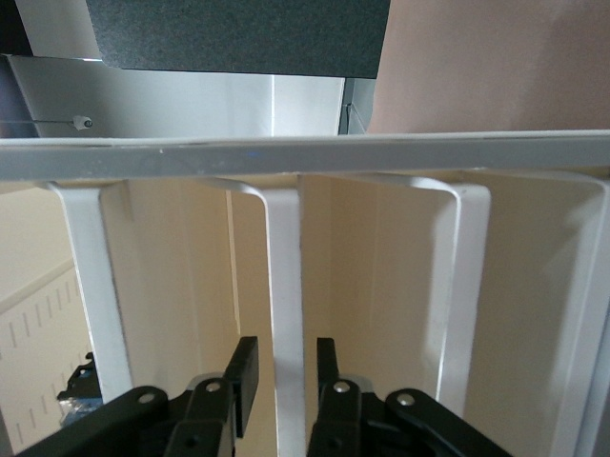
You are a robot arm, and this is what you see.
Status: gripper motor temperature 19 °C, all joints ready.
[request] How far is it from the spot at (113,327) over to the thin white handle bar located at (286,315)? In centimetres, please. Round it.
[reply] 6 cm
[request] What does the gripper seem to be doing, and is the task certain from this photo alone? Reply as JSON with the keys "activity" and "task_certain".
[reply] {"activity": "reaching toward a pale rack or frame with white bars", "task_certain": false}
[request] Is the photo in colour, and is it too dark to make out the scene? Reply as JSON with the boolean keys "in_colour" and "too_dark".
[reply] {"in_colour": true, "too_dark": false}
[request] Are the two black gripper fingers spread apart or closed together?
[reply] Spread apart
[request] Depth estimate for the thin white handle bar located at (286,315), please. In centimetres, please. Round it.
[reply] 13 cm
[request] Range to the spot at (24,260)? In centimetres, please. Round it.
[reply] 17 cm
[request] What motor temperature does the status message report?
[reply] 19 °C
